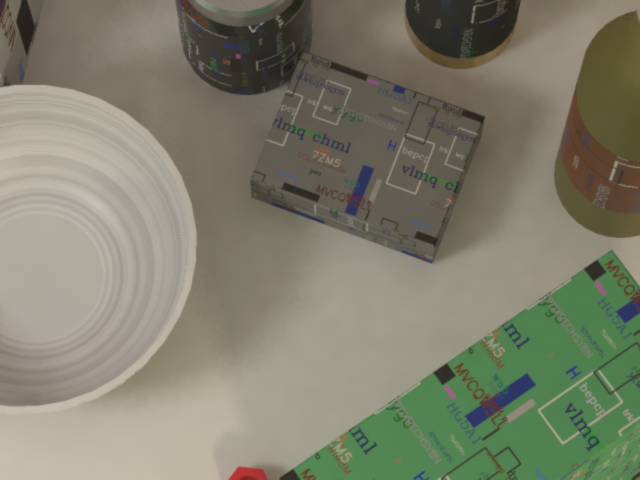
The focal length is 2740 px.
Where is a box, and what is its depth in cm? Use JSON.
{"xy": [367, 156], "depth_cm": 124.0}
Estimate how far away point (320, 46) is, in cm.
128.5
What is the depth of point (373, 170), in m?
1.238
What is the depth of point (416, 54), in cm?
128.4
